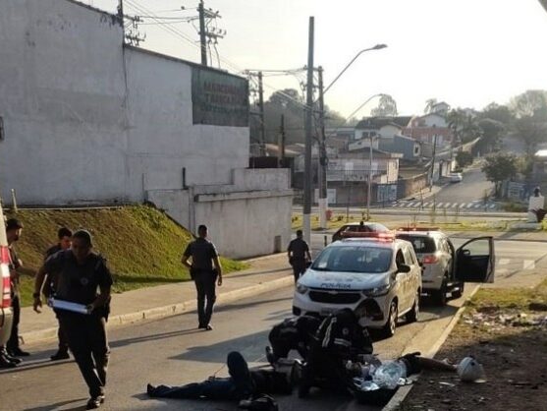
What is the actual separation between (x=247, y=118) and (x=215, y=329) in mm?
16668

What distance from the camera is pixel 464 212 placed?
57.3 meters

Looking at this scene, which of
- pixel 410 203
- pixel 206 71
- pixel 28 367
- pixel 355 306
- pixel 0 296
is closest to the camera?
pixel 0 296

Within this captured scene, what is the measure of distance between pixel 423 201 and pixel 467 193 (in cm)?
939

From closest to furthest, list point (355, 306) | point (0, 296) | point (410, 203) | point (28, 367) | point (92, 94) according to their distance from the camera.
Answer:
point (0, 296) < point (28, 367) < point (355, 306) < point (92, 94) < point (410, 203)

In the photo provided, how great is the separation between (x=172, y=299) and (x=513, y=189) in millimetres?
68208

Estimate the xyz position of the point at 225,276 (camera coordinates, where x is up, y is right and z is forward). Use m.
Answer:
(-2.09, -1.41, 18.33)

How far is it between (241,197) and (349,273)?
44.5 ft

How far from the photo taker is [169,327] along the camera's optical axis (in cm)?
1111

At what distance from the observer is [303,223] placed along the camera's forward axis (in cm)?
2347

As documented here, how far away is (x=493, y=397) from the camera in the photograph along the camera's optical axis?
21.1 feet

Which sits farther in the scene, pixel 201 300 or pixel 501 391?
pixel 201 300

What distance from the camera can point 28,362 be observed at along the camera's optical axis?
821 centimetres

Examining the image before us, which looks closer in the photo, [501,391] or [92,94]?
[501,391]

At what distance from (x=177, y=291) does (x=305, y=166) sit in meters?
10.5

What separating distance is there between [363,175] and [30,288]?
65.4 meters

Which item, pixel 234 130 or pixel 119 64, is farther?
pixel 234 130

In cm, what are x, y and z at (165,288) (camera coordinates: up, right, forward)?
(-203, -264, 1527)

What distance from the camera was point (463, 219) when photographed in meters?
49.1

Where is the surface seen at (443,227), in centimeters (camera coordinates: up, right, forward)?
(-141, 1087, 3991)

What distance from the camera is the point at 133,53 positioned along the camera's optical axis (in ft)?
66.5

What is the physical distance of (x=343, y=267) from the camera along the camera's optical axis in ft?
35.8

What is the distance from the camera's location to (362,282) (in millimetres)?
10059
